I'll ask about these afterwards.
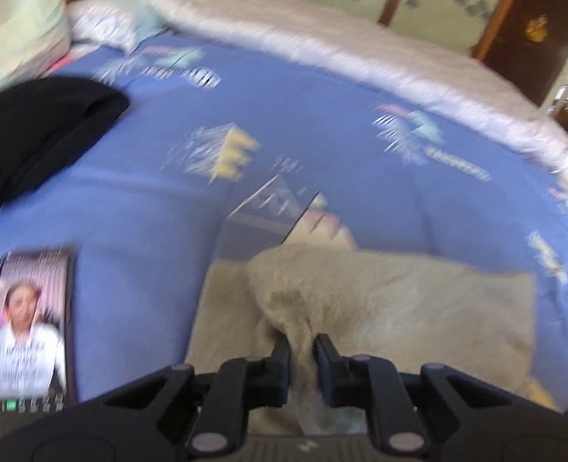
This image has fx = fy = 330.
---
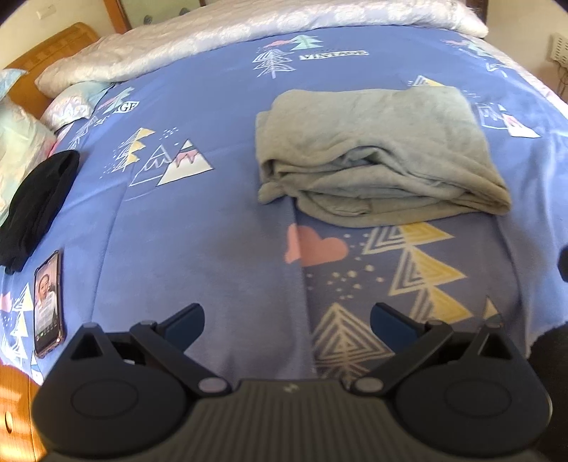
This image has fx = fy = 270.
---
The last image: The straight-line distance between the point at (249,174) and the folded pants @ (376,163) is 150 mm.
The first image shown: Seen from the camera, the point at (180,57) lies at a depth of 624 mm.
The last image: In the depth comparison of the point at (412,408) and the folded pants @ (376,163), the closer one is the point at (412,408).
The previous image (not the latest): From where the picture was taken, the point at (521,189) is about 633 mm away.
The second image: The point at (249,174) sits 300 mm from the camera.
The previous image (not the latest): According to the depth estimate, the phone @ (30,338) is 171 mm from the camera.
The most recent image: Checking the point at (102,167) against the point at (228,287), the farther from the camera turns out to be the point at (102,167).
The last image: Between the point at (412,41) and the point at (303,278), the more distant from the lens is the point at (412,41).
